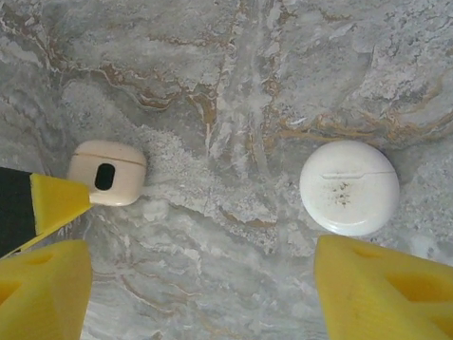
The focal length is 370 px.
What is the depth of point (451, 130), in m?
0.184
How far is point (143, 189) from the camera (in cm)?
28.3
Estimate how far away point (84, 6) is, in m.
0.343
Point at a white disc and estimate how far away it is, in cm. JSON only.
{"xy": [349, 187], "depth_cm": 18.6}
